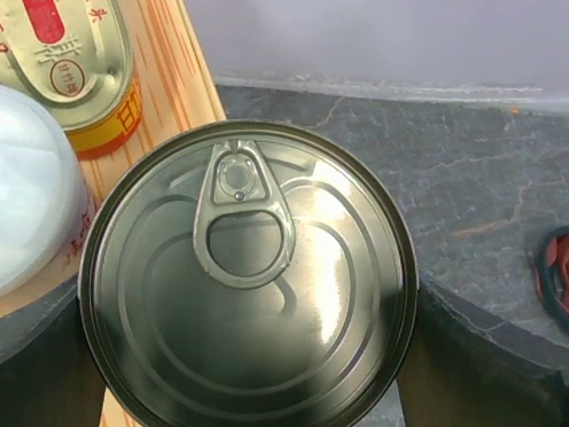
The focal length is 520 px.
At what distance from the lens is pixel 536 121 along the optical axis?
658mm

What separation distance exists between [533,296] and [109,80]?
0.52m

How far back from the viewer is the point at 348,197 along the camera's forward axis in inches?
4.71

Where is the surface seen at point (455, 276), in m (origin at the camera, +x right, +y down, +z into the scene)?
(0.187, 0.069, 0.580)

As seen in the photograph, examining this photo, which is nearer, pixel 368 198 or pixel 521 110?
pixel 368 198

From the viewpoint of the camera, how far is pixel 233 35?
0.55 metres

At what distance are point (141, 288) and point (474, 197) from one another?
56.2cm

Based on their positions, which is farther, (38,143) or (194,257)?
(38,143)

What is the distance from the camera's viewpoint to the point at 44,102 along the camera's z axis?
0.756ft

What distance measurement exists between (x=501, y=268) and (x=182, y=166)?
54.5 centimetres

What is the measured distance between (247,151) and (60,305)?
0.05 meters

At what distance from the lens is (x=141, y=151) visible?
0.27 m

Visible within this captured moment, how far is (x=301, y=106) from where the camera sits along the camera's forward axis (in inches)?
24.90

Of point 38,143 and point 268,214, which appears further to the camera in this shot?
point 38,143

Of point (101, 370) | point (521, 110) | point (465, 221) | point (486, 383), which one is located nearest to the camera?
point (486, 383)

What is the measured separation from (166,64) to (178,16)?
0.098 feet

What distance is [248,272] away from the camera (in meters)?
0.12

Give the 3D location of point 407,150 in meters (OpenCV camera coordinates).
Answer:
(0.145, -0.074, 0.627)

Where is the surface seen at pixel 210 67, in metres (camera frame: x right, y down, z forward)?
(-0.086, -0.169, 0.602)

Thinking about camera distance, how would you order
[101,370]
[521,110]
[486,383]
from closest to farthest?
[486,383]
[101,370]
[521,110]

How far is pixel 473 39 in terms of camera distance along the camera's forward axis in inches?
22.25

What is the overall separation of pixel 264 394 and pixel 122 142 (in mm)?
187

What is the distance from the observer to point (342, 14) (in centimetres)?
52.5
